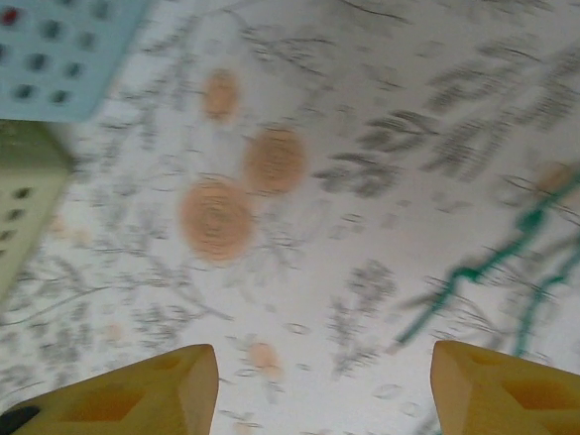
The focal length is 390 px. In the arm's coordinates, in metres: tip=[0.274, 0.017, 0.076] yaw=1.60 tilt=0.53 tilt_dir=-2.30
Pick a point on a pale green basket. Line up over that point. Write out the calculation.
Pale green basket: pixel (36, 166)
Going straight down, the gripper lands at: (386, 292)
Gap right in the picture: about -0.164 m
Gap up in the picture: about 0.054 m
Picture right, in the arm's axes = (cos(yaw), sin(yaw)) = (cos(1.60), sin(1.60)) = (-0.029, 1.000)
Picture up, in the arm's axes = (-sin(yaw), cos(yaw)) = (-1.000, -0.029)
Move = gap right * picture right + gap up * picture up = -0.164 * (-0.029, 1.000) + 0.054 * (-1.000, -0.029) = (-0.049, -0.166) m
New position = tip + move = (0.274, 0.017) + (-0.049, -0.166) = (0.225, -0.149) m
Distance to move = sqrt((-0.049)^2 + (-0.166)^2) = 0.173 m
Lined up before the move (within 0.02 m)? 0.173 >= 0.02, so no
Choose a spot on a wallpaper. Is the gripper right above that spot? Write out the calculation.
Wallpaper: pixel (304, 146)
Going straight down, the gripper lands at: (386, 292)
Gap right in the picture: about -0.032 m
Gap up in the picture: about 0.059 m
Picture right, in the arm's axes = (cos(yaw), sin(yaw)) = (cos(1.60), sin(1.60)) = (-0.029, 1.000)
Picture up, in the arm's axes = (-sin(yaw), cos(yaw)) = (-1.000, -0.029)
Move = gap right * picture right + gap up * picture up = -0.032 * (-0.029, 1.000) + 0.059 * (-1.000, -0.029) = (-0.058, -0.034) m
New position = tip + move = (0.274, 0.017) + (-0.058, -0.034) = (0.216, -0.017) m
Distance to move = sqrt((-0.058)^2 + (-0.034)^2) = 0.067 m
Lined up (within 0.02 m)? 0.067 >= 0.02, so no
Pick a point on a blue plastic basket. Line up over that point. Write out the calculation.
Blue plastic basket: pixel (66, 28)
Going straight down, the gripper lands at: (386, 292)
Gap right in the picture: about -0.116 m
Gap up in the picture: about 0.105 m
Picture right, in the arm's axes = (cos(yaw), sin(yaw)) = (cos(1.60), sin(1.60)) = (-0.029, 1.000)
Picture up, in the arm's axes = (-sin(yaw), cos(yaw)) = (-1.000, -0.029)
Move = gap right * picture right + gap up * picture up = -0.116 * (-0.029, 1.000) + 0.105 * (-1.000, -0.029) = (-0.102, -0.119) m
New position = tip + move = (0.274, 0.017) + (-0.102, -0.119) = (0.172, -0.102) m
Distance to move = sqrt((-0.102)^2 + (-0.119)^2) = 0.157 m
Lined up before the move (within 0.02 m)? 0.157 >= 0.02, so no
